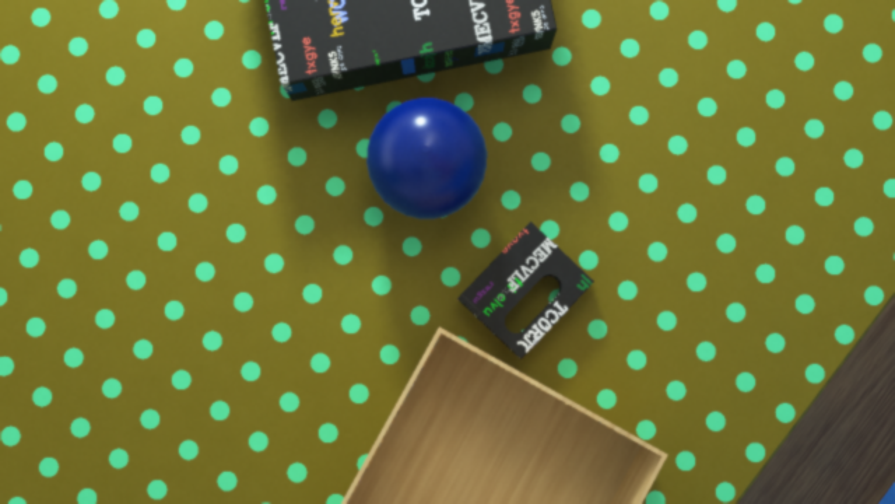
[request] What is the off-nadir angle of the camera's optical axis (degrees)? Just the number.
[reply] 5
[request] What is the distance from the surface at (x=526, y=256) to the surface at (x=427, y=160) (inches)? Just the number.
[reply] 3.5
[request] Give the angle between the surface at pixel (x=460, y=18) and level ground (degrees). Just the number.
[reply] 0
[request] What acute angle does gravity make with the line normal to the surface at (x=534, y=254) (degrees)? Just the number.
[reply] 0
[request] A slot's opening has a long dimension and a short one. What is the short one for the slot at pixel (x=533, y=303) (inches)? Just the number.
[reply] 0.5
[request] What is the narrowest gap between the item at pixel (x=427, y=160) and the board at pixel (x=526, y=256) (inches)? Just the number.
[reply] 1.3
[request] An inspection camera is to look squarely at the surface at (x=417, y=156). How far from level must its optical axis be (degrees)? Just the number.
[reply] 80
